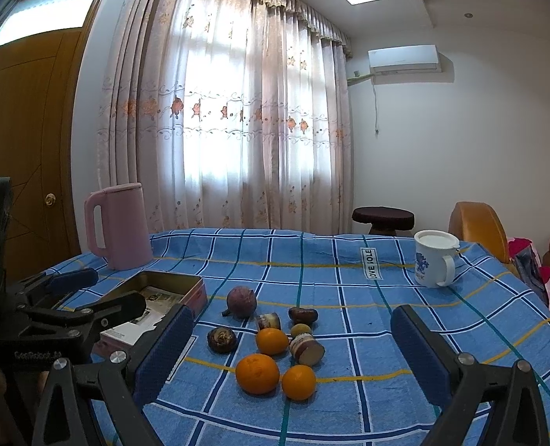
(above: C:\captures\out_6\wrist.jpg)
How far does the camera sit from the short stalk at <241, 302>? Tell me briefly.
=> 33.8 cm from the camera.
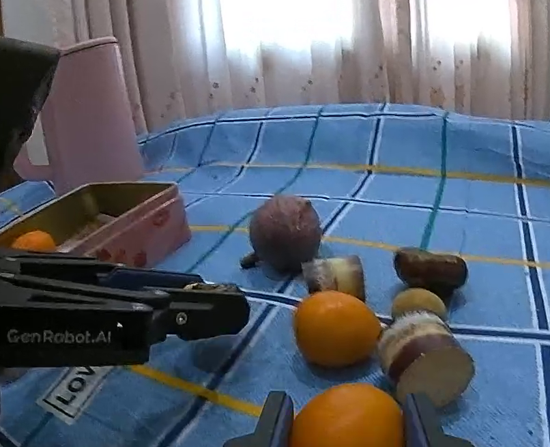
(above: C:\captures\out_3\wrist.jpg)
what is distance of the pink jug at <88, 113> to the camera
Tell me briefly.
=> I'd say 51.6 cm.
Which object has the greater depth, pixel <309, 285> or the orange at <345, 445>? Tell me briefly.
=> That's pixel <309, 285>.
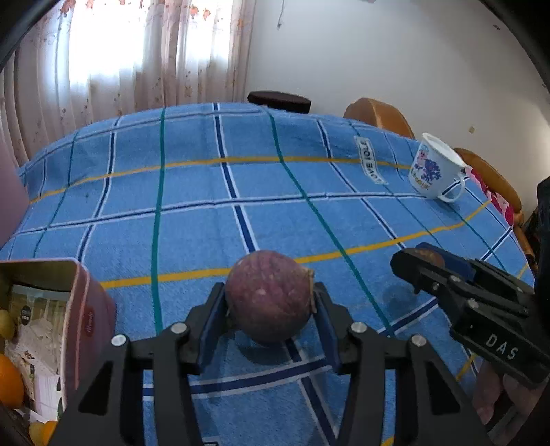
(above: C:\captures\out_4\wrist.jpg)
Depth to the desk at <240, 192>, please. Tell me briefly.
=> Its depth is about 21.6 cm.
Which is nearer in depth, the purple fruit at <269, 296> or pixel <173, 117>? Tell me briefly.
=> The purple fruit at <269, 296>, I think.
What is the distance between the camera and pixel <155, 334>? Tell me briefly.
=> Maybe 10.8 cm.
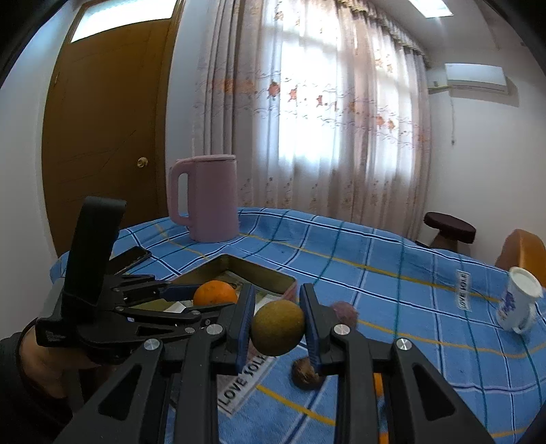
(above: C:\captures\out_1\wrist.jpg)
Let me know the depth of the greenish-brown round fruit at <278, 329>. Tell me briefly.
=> The greenish-brown round fruit at <278, 329> sits about 8.6 cm away.
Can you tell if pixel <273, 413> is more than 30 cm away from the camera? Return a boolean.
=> false
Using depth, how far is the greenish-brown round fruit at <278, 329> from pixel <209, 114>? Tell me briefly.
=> Around 109.9 cm.
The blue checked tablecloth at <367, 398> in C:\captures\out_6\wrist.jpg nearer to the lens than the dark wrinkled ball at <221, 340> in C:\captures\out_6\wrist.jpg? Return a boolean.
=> true
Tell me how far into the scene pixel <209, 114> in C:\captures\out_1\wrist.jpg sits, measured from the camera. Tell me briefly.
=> Estimated at 90.2 cm.
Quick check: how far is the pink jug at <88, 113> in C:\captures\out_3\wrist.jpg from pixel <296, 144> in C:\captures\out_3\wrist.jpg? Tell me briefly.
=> Looks like 28.5 cm.
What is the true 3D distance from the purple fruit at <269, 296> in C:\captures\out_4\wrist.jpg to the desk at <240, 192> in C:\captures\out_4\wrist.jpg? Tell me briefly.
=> 14.7 cm
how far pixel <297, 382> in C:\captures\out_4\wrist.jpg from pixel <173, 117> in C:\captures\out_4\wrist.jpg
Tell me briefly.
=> It comes to 32.0 cm.
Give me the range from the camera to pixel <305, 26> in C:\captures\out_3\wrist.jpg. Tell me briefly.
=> Looks like 131.9 cm.
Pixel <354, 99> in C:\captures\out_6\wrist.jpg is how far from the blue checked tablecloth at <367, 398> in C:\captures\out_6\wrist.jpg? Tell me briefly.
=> Just about 293.0 cm.
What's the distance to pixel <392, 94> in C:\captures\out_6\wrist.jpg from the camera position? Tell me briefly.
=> I'd say 215.6 cm.
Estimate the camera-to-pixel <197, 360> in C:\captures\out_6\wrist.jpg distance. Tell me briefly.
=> Its depth is about 25.4 cm.
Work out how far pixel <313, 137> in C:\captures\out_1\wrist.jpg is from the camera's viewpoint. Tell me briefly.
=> Maybe 124.2 cm.
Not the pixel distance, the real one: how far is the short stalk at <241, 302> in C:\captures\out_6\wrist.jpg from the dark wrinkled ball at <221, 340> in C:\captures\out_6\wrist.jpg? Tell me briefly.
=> About 7.5 cm, straight-line.
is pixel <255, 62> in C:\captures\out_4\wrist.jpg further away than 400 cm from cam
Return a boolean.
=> false
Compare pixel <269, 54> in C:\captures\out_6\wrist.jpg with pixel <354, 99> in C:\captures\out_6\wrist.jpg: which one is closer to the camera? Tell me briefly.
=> Pixel <269, 54> in C:\captures\out_6\wrist.jpg is nearer the lens.
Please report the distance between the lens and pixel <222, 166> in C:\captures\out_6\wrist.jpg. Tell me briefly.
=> Depth: 146.6 cm.
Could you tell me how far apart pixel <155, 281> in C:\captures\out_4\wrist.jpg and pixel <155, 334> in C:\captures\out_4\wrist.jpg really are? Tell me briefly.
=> Around 4.1 cm.
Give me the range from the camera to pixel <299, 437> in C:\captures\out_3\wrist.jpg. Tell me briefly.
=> Maybe 10.0 cm.
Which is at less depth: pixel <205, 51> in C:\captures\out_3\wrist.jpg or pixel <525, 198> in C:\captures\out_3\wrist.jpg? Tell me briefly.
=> That's pixel <525, 198> in C:\captures\out_3\wrist.jpg.
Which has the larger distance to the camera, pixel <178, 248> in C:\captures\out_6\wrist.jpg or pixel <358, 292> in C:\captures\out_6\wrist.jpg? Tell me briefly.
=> Pixel <178, 248> in C:\captures\out_6\wrist.jpg lies farther out.
